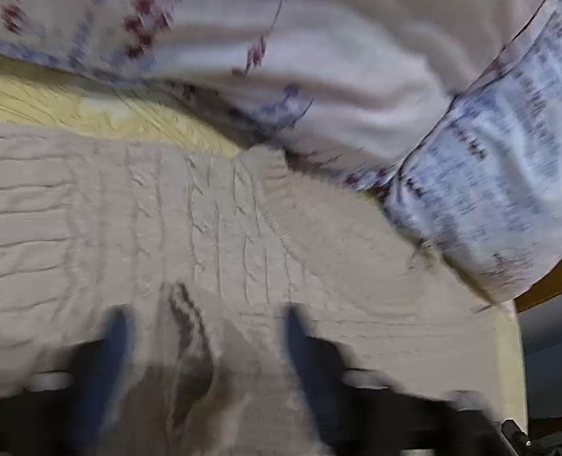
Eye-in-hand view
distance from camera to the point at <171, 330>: 127 mm
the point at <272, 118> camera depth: 192 mm
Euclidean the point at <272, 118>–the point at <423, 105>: 111 mm
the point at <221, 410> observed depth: 127 mm
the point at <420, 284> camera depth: 288 mm
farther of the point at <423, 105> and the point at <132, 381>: the point at <423, 105>
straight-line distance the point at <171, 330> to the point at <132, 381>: 26 mm
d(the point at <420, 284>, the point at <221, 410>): 217 mm
